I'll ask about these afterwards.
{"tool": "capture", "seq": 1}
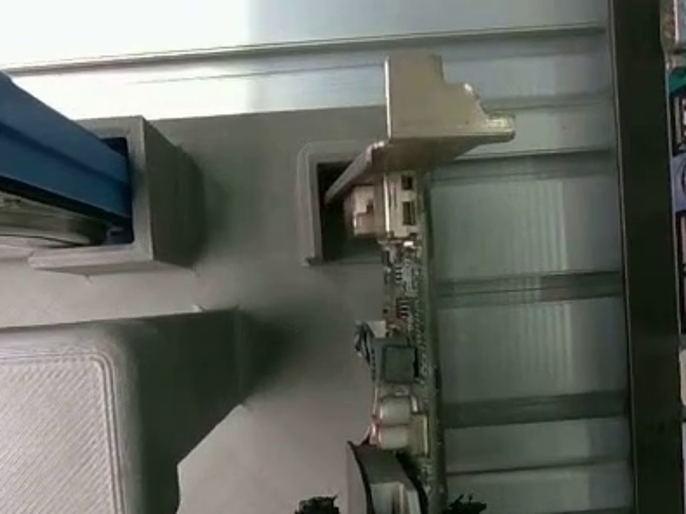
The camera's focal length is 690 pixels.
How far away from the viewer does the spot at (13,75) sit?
Depth: 230 mm.
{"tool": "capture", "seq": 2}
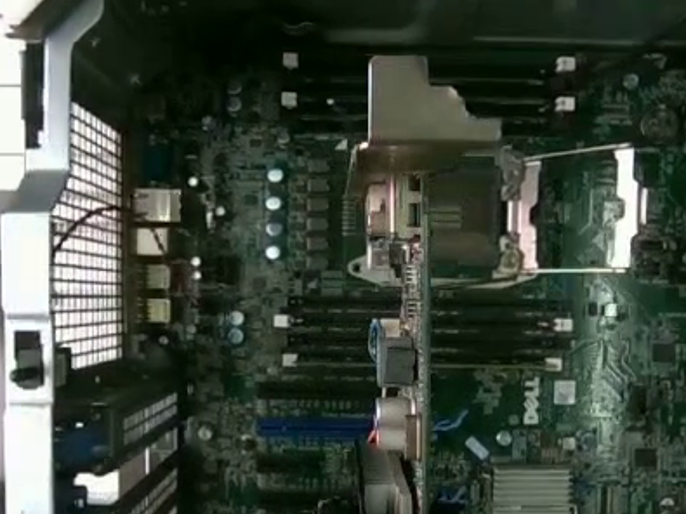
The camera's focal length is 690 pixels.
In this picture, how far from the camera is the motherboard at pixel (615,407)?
It's roughly 366 mm from the lens.
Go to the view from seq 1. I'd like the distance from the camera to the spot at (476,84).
That's 225 mm.
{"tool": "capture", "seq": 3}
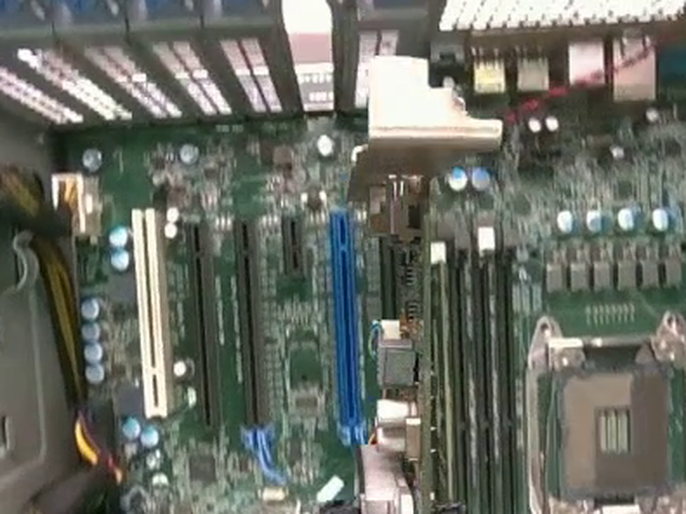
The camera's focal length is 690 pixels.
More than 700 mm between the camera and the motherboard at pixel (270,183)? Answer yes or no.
No
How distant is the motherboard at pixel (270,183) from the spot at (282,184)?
My estimate is 5 mm.
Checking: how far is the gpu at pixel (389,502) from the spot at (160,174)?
Looks like 197 mm.
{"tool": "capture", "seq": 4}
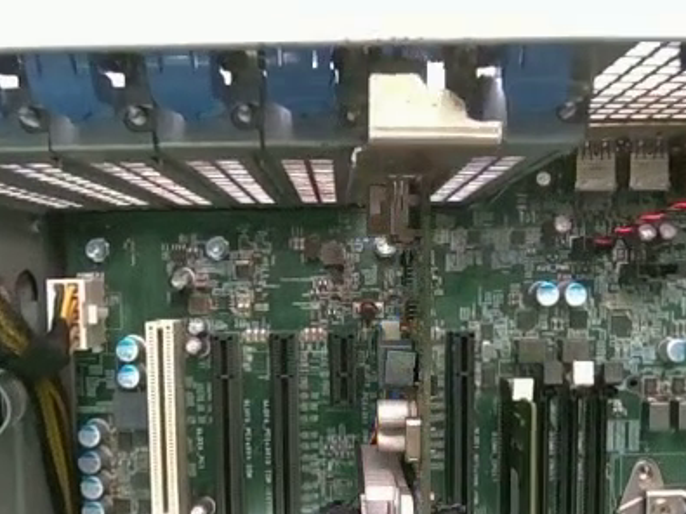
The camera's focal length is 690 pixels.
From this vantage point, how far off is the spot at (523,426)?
Depth: 211 mm.
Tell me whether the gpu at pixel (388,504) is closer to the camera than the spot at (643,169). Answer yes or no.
Yes
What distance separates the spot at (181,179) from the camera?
Its depth is about 172 mm.
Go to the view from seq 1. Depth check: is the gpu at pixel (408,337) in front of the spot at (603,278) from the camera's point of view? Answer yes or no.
Yes
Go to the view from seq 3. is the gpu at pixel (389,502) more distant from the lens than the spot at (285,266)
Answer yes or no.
No
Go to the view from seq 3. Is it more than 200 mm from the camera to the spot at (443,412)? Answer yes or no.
Yes
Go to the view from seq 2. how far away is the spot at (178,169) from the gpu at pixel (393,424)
Estimated: 263 mm.
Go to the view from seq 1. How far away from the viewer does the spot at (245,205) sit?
That's 221 mm.
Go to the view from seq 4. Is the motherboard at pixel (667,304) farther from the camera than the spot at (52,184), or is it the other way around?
The motherboard at pixel (667,304) sits farther back.
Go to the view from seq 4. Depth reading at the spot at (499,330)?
Its depth is about 239 mm.
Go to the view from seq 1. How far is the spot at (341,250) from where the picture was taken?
That's 201 mm.
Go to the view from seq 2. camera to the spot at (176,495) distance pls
It's 361 mm away.
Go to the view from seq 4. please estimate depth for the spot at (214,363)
Estimated at 232 mm.
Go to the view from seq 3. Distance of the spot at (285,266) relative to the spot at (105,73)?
I get 103 mm.
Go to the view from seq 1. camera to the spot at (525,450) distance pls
Around 220 mm.
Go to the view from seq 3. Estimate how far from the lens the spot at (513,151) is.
Close to 299 mm.
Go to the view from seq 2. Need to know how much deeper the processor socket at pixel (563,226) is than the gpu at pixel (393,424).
About 220 mm further away.
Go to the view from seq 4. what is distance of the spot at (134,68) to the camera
127 mm.
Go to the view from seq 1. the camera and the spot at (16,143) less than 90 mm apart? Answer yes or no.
No
